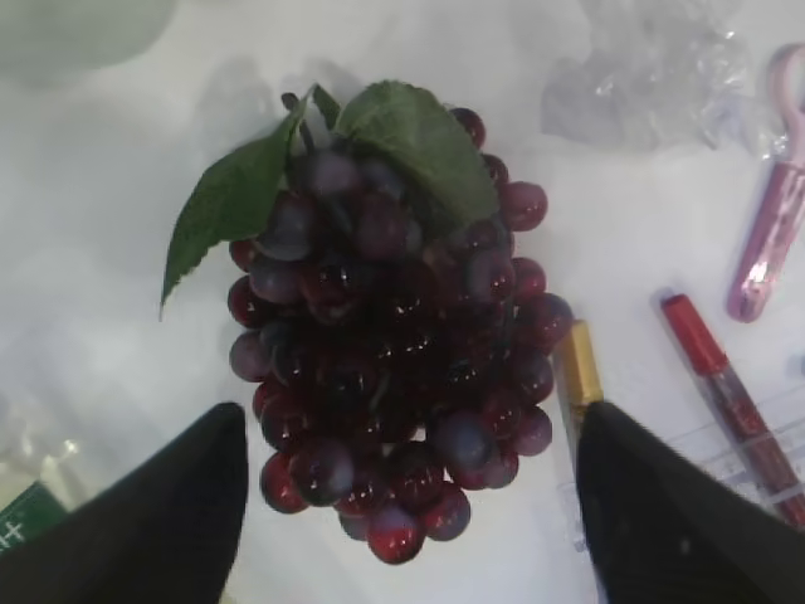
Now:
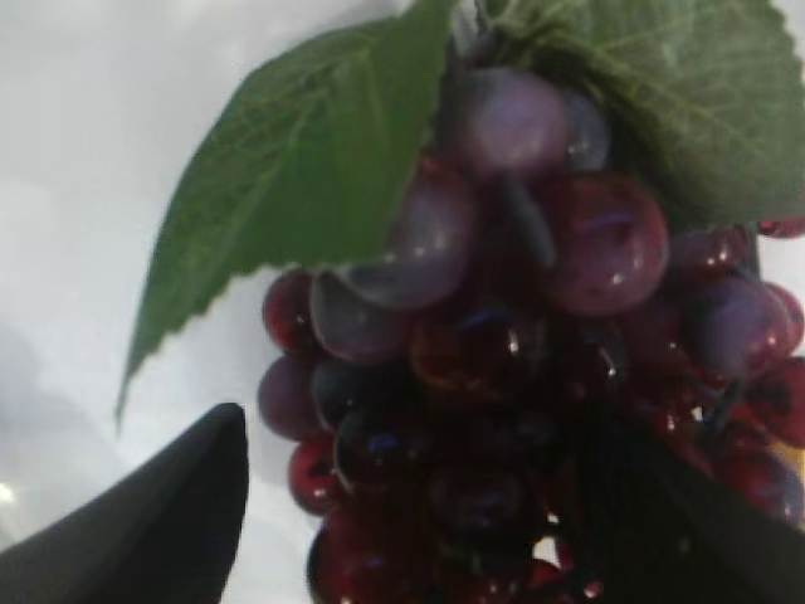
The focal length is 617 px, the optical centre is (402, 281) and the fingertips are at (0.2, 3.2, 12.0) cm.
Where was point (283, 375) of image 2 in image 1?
[245, 339]
